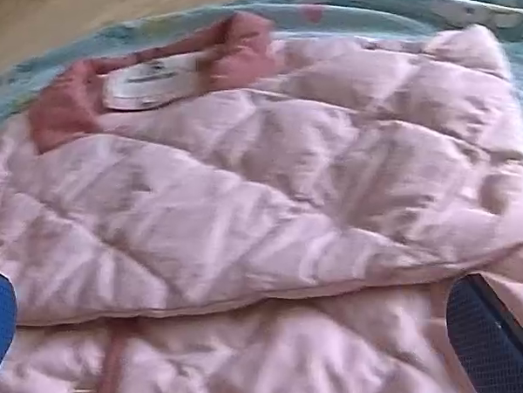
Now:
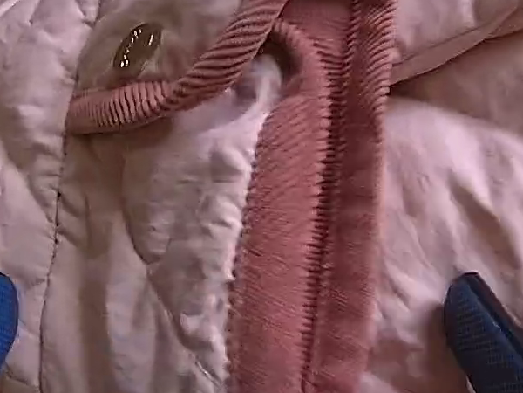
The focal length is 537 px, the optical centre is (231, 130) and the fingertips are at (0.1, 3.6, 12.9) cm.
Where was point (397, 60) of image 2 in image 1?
[313, 288]
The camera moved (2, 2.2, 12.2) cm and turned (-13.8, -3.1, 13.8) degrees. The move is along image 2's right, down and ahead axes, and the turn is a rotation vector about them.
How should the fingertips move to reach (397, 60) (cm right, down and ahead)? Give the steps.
Match in image 1: (313, 288)
Lens distortion: too large to triangulate
Estimated depth ~ 13.8 cm
Right of the camera ~ 4.4 cm
Down from the camera ~ -1.9 cm
From the fingertips = (right, down, depth) - fingertips = (4.4, -1.9, 13.8) - (0.1, 3.6, 12.9) = (4.3, -5.5, 0.9) cm
Would closing now pinch that exact spot? no
